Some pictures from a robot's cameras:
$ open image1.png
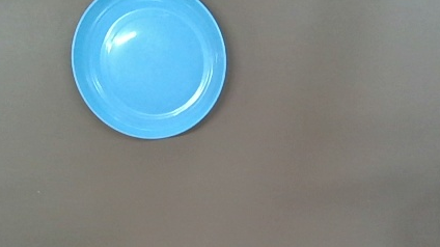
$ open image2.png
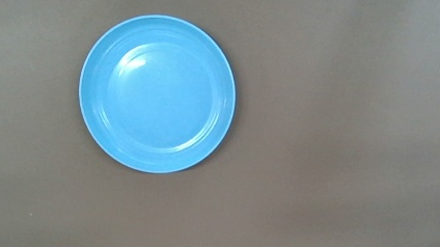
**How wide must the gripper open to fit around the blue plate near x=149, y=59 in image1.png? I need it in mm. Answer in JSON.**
{"result_mm": 201}

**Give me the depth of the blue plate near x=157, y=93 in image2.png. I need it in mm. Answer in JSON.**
{"result_mm": 524}

